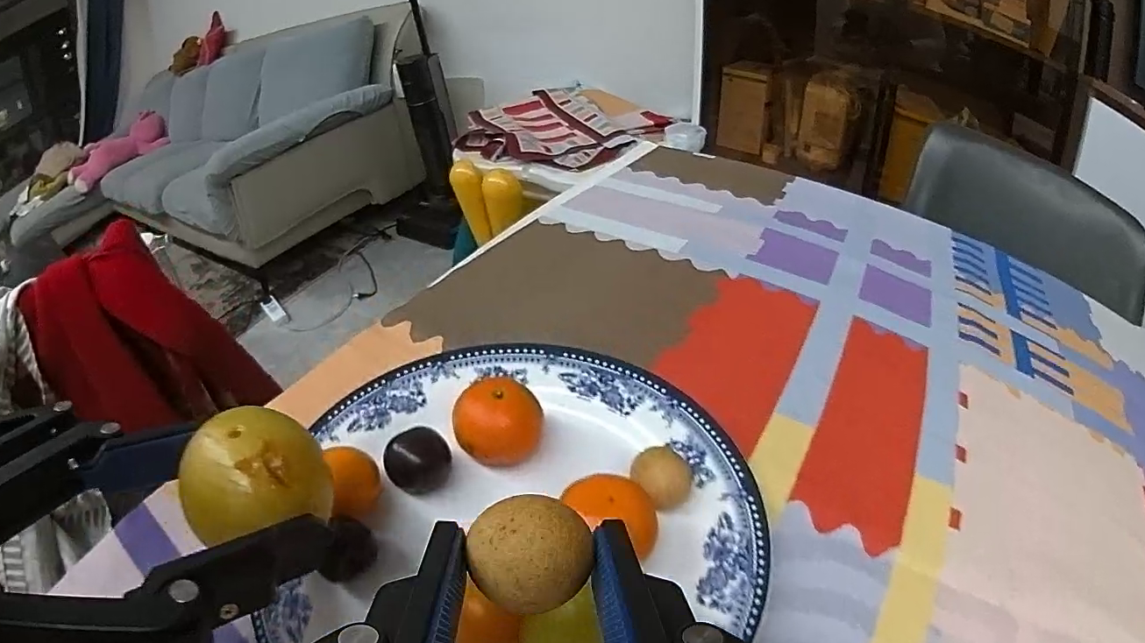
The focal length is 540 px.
Looking at the small round brown fruit @ (527, 548), how wide is it? No need to be exact.
=> Roughly 3 cm
Please identify which of the small round brown fruit @ (527, 548) and the red garment @ (123, 343) is nearest the camera.
=> The small round brown fruit
